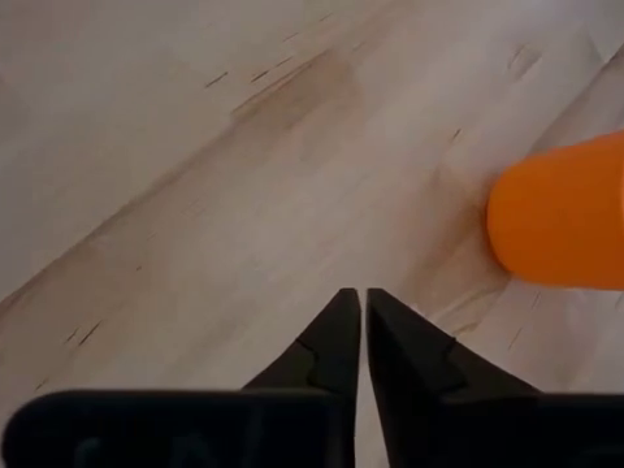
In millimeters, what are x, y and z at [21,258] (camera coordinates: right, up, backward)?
(-114, -9, -167)

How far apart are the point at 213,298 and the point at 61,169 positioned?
0.083 m

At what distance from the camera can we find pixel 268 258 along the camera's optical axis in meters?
0.208

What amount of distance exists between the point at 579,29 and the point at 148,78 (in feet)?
1.056

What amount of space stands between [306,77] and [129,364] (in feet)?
0.531

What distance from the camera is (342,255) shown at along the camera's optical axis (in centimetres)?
22.4

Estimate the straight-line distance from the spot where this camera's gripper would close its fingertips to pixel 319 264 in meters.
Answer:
0.110

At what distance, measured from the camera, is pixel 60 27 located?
0.177 m

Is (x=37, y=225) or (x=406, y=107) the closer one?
(x=37, y=225)

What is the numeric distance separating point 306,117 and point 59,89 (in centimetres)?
11.0

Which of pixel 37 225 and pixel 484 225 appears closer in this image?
pixel 37 225

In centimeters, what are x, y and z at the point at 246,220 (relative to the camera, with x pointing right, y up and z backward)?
(-3.1, 0.7, -20.4)

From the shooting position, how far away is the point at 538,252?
231 mm

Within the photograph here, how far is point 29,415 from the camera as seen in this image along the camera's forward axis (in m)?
0.036

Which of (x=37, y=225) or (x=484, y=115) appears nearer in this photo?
(x=37, y=225)

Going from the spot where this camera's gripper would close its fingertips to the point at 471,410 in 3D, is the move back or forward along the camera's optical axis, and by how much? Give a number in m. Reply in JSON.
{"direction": "back", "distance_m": 0.063}

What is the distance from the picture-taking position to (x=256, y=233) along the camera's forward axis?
206mm

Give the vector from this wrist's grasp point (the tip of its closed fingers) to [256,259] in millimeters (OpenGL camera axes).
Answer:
(-41, 8, -96)

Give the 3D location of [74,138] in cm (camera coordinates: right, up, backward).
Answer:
(-9.8, 4.0, -17.7)

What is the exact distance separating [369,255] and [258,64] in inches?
4.51

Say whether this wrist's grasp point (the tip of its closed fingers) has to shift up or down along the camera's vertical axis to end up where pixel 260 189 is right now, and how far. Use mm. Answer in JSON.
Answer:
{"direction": "up", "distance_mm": 42}

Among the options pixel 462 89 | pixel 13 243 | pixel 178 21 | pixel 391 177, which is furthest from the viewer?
pixel 462 89

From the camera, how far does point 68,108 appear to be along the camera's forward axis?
0.580 feet

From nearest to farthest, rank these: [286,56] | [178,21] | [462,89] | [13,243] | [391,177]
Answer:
1. [13,243]
2. [178,21]
3. [286,56]
4. [391,177]
5. [462,89]

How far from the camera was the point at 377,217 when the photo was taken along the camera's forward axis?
9.22 inches

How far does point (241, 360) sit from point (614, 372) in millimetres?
292

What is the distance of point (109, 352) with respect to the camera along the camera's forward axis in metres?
0.178
